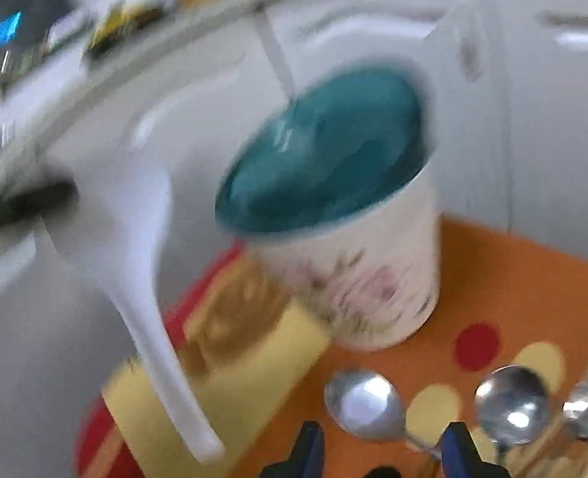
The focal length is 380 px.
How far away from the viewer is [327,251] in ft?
0.541

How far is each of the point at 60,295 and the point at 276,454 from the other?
1.805ft

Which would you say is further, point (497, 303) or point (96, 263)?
point (497, 303)

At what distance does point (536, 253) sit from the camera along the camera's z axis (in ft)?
0.774

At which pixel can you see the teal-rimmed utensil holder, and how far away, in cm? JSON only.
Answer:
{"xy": [346, 244], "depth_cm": 16.4}

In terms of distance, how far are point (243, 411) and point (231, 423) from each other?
0.50 inches

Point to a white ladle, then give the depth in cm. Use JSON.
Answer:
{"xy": [135, 269], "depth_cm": 14.7}

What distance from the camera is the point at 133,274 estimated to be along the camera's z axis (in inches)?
5.77

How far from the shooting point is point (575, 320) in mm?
185

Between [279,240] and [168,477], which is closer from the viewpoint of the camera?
[279,240]

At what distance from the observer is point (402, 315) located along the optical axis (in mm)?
210

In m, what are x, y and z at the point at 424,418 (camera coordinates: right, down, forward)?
(0.072, 0.099, 0.185)

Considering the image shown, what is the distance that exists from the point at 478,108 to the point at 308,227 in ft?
1.509

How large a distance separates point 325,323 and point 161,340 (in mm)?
101

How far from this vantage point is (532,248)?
24.0 centimetres

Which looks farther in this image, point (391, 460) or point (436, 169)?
point (436, 169)

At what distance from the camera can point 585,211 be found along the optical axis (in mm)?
442

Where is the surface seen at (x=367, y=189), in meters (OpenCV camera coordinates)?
(0.030, -0.021, 0.159)

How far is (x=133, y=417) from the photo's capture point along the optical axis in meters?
0.288
